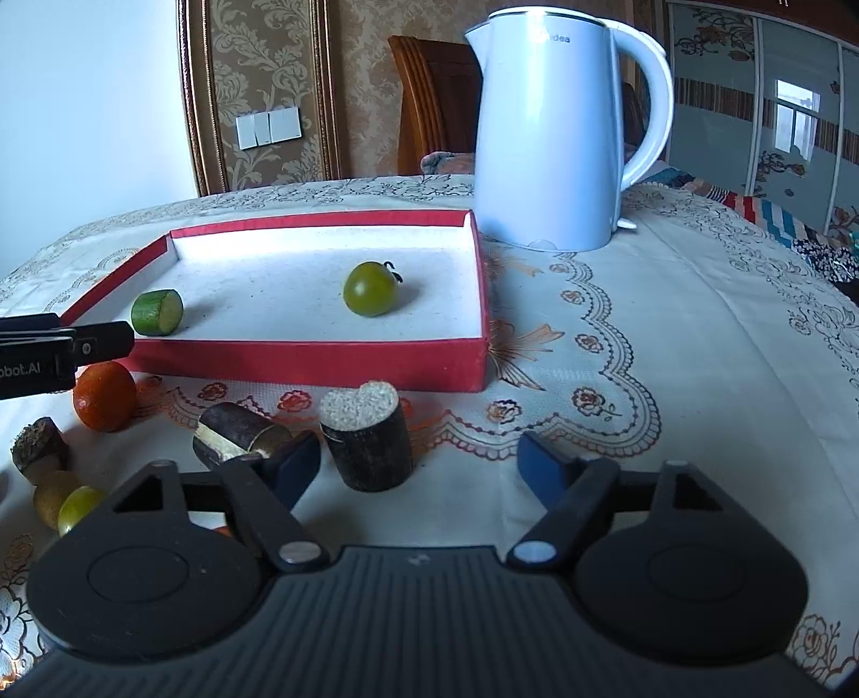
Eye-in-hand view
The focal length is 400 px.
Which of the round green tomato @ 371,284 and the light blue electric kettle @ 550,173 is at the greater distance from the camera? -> the light blue electric kettle
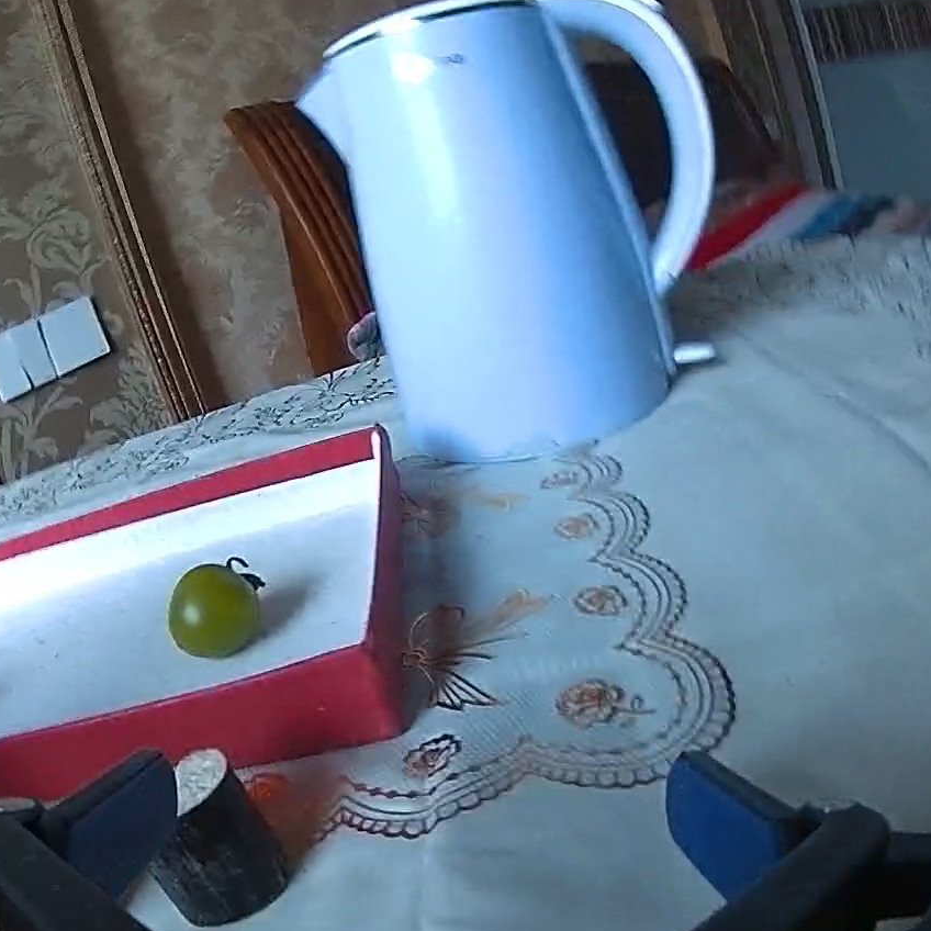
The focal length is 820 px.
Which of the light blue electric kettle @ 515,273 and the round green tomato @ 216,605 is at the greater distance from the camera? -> the light blue electric kettle
